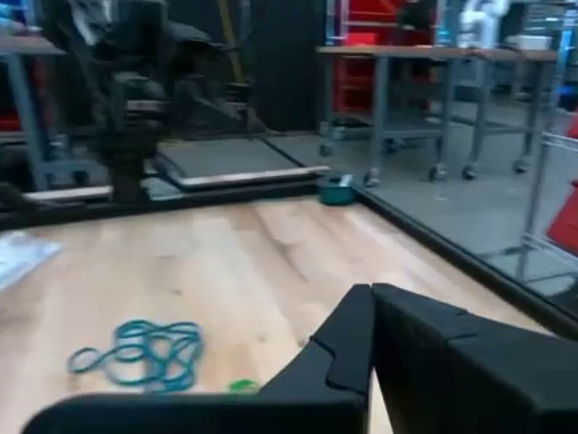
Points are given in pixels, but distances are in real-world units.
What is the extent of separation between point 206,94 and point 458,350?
1.623 ft

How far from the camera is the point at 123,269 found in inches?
21.23

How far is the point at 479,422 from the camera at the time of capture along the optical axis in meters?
0.049

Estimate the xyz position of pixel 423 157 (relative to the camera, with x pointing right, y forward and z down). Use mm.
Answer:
(1221, 3910, -538)

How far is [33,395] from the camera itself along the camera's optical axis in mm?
346

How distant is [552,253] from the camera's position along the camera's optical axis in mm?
1339

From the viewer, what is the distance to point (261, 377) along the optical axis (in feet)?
1.158

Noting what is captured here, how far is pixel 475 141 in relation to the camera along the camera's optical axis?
10.949ft

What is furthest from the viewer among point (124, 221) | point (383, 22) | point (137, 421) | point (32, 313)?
point (383, 22)

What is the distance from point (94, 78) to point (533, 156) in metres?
3.809

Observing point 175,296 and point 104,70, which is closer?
point 175,296

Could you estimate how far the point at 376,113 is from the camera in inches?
123.09

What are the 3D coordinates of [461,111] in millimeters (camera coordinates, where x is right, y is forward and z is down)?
(1478, 3662, -905)

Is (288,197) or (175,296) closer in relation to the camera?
(175,296)

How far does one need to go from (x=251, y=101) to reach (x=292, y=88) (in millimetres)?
3964

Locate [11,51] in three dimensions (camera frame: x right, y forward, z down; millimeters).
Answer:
(-1454, 2453, -873)

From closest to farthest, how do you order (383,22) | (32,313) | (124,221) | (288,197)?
(32,313) < (124,221) < (288,197) < (383,22)

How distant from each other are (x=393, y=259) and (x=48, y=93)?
281.9 centimetres

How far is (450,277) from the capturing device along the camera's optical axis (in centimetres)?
49.8

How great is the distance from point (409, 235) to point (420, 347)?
56.2cm

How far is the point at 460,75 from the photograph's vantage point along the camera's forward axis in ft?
10.707

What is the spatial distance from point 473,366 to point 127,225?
67.0 centimetres

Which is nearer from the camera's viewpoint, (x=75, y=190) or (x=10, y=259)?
(x=10, y=259)
